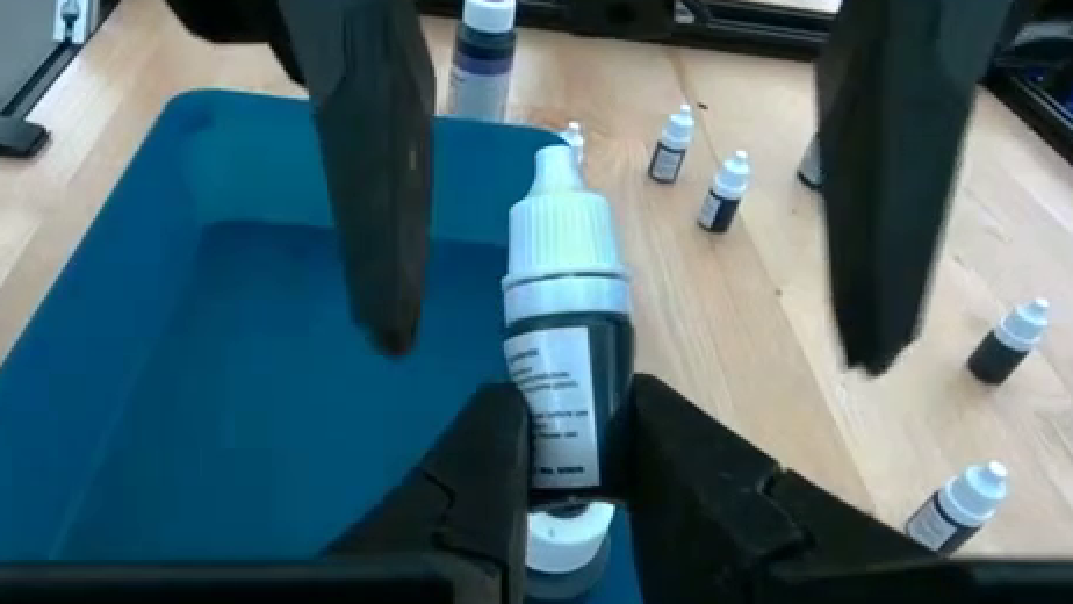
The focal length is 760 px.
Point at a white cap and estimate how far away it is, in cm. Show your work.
Pixel: (565, 275)
Endpoints: (510, 235), (614, 226)
Size in pixels = sqrt((614 - 510)^2 + (235 - 226)^2) = 104 px
Actual size ≈ 1.5 cm
Depth = focal length * actual size / size in pixels = 760 * 1.5 / 104 = 11.0 cm
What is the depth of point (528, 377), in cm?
10.0
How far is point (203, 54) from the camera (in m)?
0.507
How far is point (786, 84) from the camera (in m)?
0.602
